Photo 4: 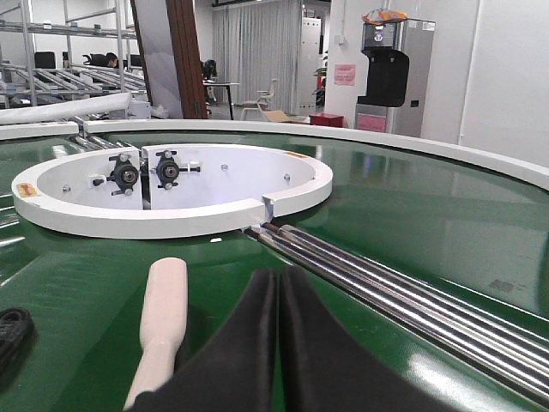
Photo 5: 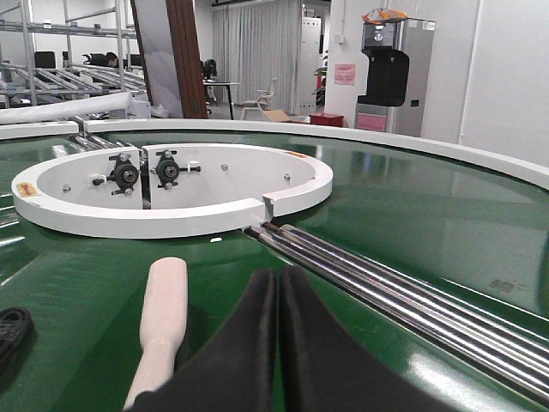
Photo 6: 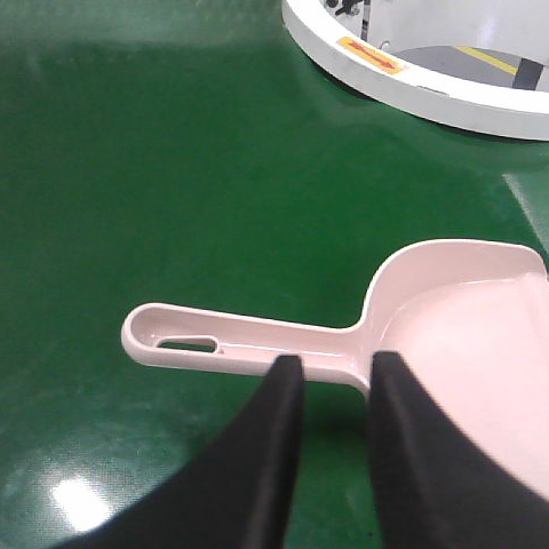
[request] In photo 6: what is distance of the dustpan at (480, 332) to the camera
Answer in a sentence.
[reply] Along the camera's viewing axis, the dustpan at (480, 332) is 39.7 centimetres out.
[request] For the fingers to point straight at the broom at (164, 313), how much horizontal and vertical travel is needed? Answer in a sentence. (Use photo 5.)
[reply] Pointing the fingers straight at the broom at (164, 313) calls for a shift of 9.1 centimetres left and 15.2 centimetres down.
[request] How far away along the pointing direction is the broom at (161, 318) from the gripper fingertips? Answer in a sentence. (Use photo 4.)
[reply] The approach-axis offset between the TCP and the broom at (161, 318) is 18.8 centimetres.
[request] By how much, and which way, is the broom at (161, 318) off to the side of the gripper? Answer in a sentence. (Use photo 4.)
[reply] Measured sideways from the fingers, the position of the broom at (161, 318) is 9.1 centimetres left.
